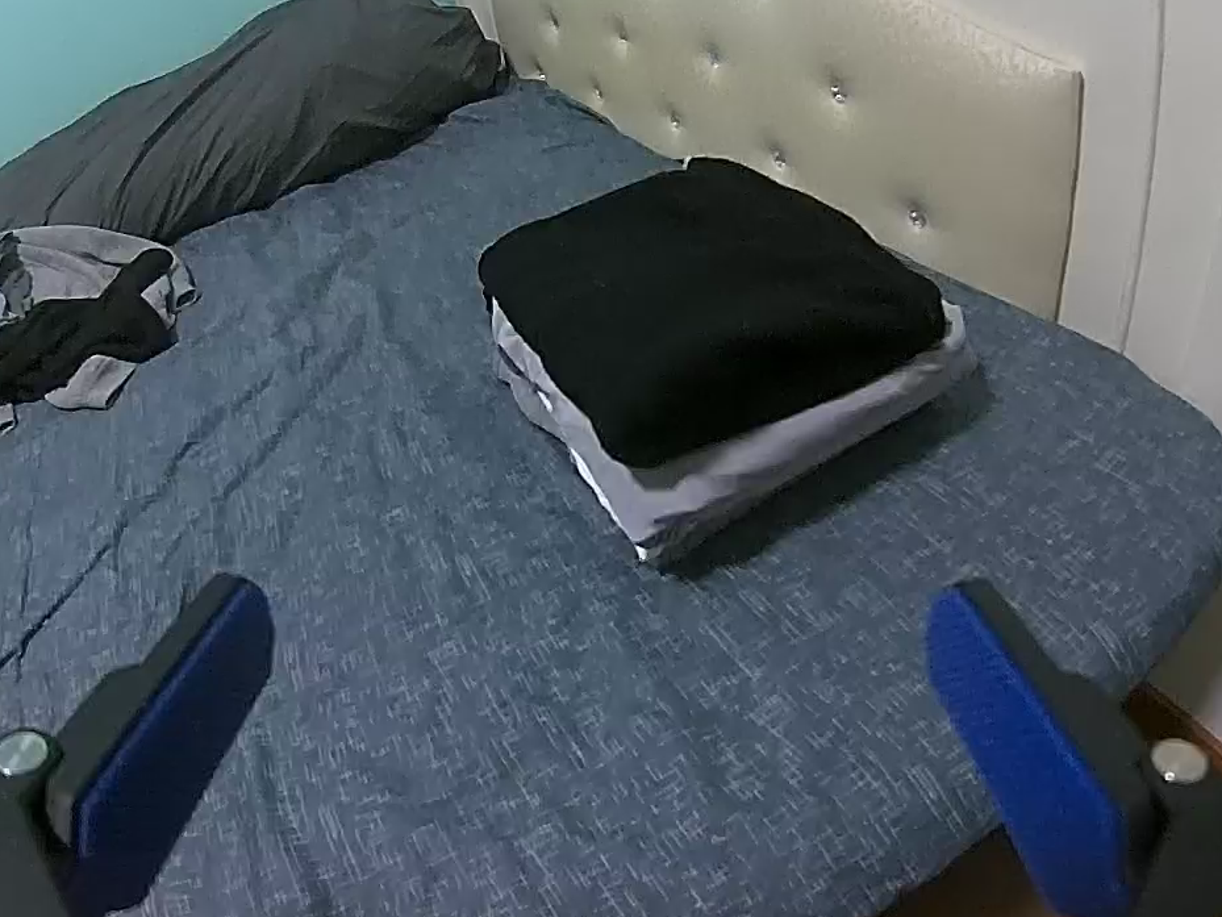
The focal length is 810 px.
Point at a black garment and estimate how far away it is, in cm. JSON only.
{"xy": [701, 304], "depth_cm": 46.1}
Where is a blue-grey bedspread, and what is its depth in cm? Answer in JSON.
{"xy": [533, 791], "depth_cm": 37.8}
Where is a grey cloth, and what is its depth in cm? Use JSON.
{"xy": [671, 507], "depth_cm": 43.5}
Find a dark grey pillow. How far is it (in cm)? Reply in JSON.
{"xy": [342, 73], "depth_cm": 113.7}
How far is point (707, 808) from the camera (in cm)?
34.8
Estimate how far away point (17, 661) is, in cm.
49.6
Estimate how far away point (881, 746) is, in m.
0.354
